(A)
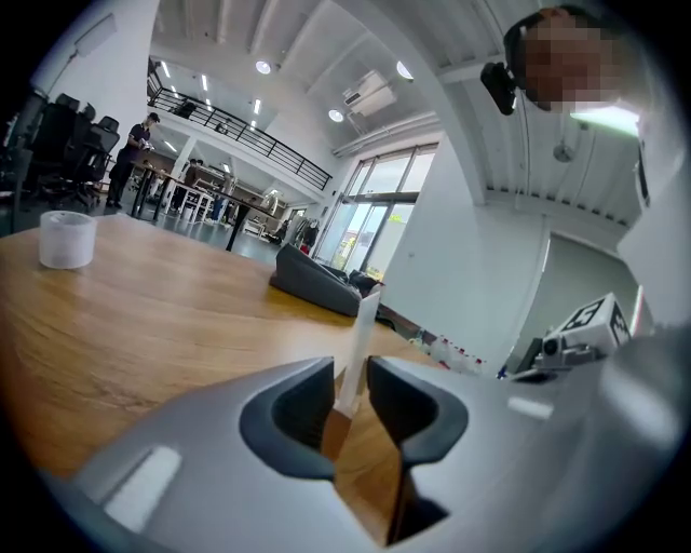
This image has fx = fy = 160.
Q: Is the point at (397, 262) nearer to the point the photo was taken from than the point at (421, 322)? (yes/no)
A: No.
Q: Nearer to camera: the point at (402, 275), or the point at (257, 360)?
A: The point at (257, 360).
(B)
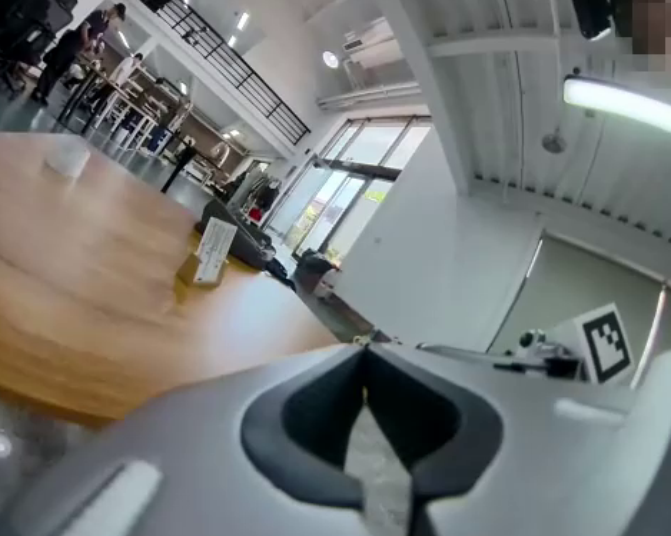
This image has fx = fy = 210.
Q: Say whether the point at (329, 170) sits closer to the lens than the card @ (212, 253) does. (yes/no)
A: No.
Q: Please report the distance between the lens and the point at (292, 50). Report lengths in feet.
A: 13.0 feet.
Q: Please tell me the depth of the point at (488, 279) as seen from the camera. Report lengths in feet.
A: 6.9 feet.
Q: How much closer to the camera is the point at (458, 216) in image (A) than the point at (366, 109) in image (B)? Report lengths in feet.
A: 7.2 feet.
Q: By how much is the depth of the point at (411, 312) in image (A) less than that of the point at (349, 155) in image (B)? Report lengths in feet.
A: 7.3 feet.
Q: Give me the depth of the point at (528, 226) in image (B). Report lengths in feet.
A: 6.4 feet.
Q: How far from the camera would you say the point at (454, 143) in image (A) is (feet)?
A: 4.3 feet.
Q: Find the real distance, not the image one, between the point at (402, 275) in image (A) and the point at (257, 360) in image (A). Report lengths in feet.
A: 9.3 feet.
